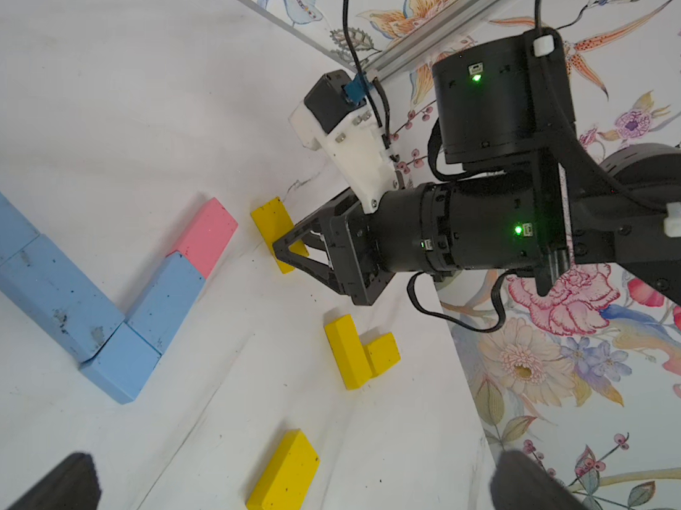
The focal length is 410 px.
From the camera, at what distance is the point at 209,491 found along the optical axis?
0.823 feet

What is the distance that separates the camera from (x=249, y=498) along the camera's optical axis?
0.271 metres

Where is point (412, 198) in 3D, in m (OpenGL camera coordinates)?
(0.046, 0.036, -0.281)

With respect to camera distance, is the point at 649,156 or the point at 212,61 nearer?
the point at 649,156

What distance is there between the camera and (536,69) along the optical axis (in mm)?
222

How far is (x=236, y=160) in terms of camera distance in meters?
0.370

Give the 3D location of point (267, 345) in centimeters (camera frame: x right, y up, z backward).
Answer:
(-6.0, -6.7, -32.9)

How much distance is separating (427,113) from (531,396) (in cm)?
46.4

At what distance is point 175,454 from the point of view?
239 mm

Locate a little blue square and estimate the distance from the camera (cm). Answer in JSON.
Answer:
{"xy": [121, 362], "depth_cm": 21.4}

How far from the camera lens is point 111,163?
0.858ft

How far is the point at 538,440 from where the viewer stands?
0.673 meters

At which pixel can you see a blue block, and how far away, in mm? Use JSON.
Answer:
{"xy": [165, 292], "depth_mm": 250}

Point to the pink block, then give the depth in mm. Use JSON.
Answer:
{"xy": [205, 236], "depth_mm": 291}

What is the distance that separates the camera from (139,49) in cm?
31.4

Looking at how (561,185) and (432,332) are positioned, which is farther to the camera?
(432,332)

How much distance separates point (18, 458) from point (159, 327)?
8.7 centimetres

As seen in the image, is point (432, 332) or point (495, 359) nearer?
point (432, 332)

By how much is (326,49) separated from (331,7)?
7.3cm

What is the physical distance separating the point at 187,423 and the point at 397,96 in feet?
2.199
